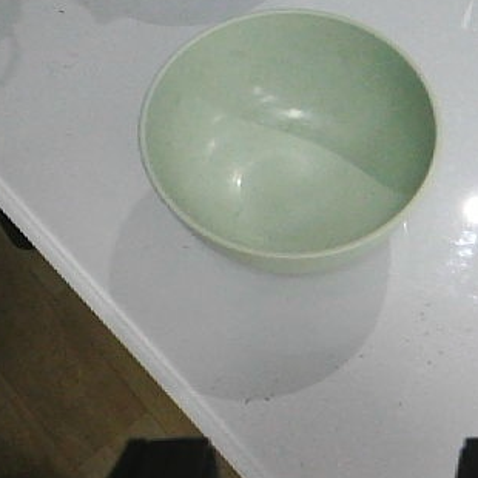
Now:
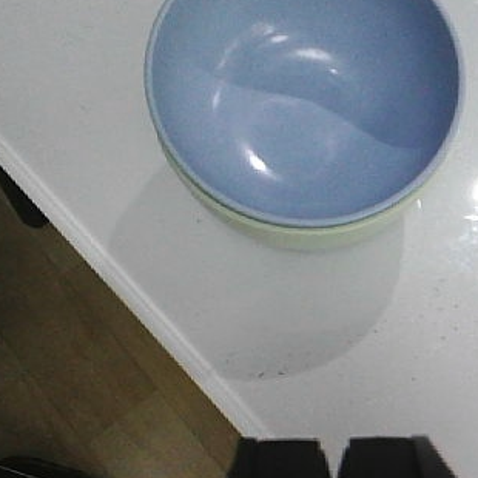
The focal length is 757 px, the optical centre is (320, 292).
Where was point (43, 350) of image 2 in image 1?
[34, 373]
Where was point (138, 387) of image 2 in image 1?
[128, 410]
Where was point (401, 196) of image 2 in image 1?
[385, 222]
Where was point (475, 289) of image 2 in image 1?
[461, 312]
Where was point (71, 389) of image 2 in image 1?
[62, 412]
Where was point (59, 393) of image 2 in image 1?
[49, 417]
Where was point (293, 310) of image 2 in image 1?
[280, 335]
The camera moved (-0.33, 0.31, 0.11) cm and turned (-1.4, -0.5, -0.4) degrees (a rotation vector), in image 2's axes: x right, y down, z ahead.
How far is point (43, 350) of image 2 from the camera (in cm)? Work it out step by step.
Match in image 1: (34, 373)
Lens distortion: small
Without the rotation = (34, 373) rotated by (1.4, 0.5, 0.4) degrees = (42, 352)
Shift in y = 352 - 350 = 2 px, too small to triangulate
Depth by eye ~ 113.3 cm
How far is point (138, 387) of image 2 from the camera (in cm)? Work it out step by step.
Match in image 1: (128, 410)
Lens distortion: small
Without the rotation = (128, 410) rotated by (1.4, 0.5, 0.4) degrees = (135, 390)
Shift in x = 135 - 138 = -3 px, too small to triangulate
Depth by eye ~ 111.8 cm
